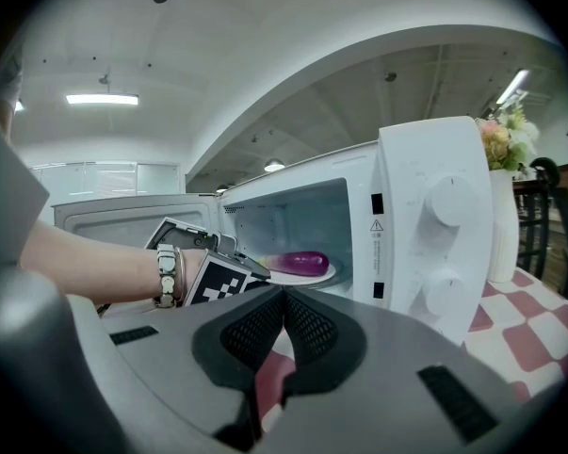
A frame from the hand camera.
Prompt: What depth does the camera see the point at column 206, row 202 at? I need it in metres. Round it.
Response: Approximately 0.31m

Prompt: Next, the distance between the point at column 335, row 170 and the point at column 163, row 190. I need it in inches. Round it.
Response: Approximately 144in

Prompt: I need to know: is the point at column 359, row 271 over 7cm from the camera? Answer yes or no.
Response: Yes

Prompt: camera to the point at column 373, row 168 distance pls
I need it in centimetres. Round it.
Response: Approximately 14cm

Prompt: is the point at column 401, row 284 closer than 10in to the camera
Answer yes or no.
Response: Yes

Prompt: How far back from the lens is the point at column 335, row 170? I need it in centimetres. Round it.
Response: Approximately 16cm

